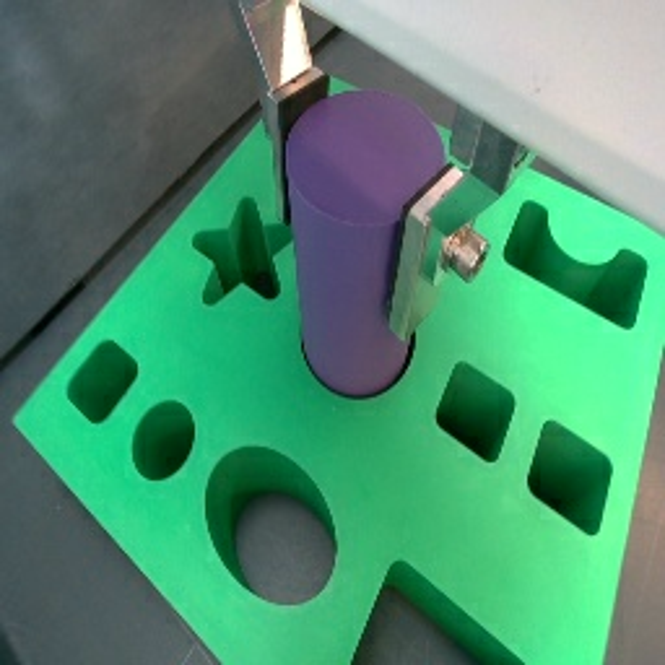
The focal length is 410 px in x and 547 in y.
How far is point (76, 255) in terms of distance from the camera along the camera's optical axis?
0.862 ft

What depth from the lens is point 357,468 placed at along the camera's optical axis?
0.161 meters

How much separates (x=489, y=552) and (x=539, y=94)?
0.124 meters

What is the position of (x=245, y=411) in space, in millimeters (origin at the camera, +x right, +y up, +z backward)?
(-34, -24, -173)

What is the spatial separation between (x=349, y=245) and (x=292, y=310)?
3.01 inches

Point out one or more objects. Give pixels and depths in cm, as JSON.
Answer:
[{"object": "green board", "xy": [157, 364], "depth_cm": 18.5}]

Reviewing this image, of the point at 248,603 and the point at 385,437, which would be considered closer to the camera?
the point at 248,603

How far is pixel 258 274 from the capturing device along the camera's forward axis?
263 mm

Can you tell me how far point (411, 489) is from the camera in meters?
0.157

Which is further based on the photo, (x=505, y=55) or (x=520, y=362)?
(x=520, y=362)

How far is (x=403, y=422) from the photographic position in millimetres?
168

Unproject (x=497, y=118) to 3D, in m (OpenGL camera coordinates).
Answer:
(0.029, 0.027, -0.068)

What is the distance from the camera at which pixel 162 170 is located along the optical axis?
0.292 metres

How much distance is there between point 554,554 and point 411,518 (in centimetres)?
5.1

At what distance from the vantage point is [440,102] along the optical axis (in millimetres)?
331

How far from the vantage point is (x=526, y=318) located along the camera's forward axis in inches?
7.30

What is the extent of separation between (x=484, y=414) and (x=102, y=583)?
0.192m

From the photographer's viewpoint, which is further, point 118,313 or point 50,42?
point 50,42
